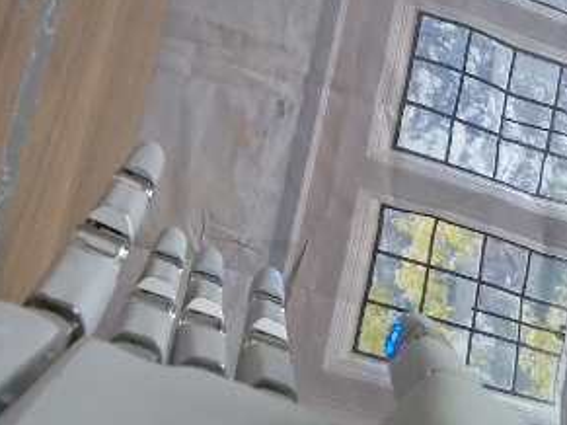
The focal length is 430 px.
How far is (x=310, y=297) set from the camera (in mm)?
489

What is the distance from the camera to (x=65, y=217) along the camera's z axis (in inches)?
12.16

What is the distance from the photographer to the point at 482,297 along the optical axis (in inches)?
20.91

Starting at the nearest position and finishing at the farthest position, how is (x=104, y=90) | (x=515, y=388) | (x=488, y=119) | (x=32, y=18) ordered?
(x=32, y=18)
(x=104, y=90)
(x=515, y=388)
(x=488, y=119)

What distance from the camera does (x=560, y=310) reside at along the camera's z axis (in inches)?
21.96

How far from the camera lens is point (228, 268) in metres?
0.482

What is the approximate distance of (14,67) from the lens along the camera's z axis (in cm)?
20.6

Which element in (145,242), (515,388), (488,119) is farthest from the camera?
(488,119)

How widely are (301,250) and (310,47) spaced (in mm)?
229

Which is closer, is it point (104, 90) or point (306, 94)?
point (104, 90)

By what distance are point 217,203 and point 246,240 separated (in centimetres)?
5.2

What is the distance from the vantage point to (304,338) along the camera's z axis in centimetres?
47.9

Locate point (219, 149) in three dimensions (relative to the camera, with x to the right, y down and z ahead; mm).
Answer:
(-77, -66, 510)

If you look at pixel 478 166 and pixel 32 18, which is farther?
pixel 478 166

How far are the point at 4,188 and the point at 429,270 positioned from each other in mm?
445

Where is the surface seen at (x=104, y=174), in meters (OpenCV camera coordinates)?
(-0.165, -0.031, 0.388)

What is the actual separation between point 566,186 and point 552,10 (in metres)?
0.214

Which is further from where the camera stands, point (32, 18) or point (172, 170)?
point (172, 170)

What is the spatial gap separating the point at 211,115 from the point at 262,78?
74 millimetres

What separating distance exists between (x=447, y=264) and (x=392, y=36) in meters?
0.266

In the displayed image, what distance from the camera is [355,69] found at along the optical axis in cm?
55.4

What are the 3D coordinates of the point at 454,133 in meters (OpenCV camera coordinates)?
(0.206, -0.085, 0.563)

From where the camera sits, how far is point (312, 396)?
1.539 ft
